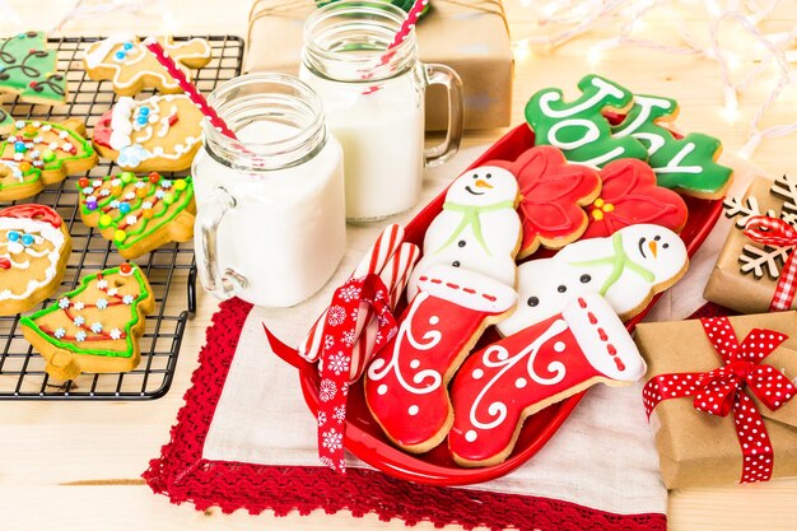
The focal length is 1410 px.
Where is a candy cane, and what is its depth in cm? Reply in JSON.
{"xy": [360, 270], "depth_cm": 75.1}
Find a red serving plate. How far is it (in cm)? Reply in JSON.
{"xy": [536, 427], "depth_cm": 72.2}
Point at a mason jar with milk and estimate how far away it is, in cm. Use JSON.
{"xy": [269, 194], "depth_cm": 74.7}
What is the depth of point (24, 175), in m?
0.834
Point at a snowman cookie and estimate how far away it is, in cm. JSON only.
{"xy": [601, 273], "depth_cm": 75.0}
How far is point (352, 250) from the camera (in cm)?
84.0
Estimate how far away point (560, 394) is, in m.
0.708
